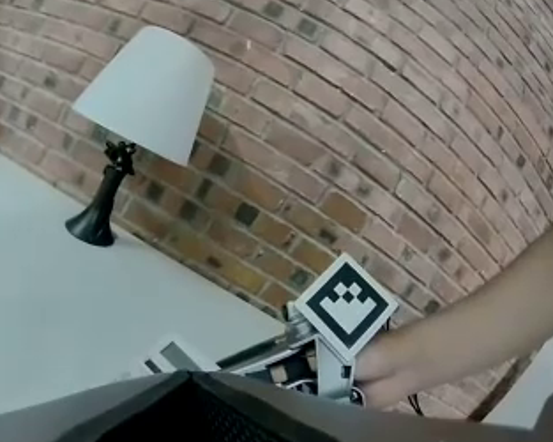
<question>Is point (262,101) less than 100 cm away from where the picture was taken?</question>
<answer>Yes.</answer>
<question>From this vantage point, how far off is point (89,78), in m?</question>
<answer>0.458</answer>
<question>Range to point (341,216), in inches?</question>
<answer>23.6</answer>
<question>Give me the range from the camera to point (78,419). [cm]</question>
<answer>4.8</answer>
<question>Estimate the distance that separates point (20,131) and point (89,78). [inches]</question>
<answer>8.9</answer>
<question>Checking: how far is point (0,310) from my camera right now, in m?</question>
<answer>0.155</answer>
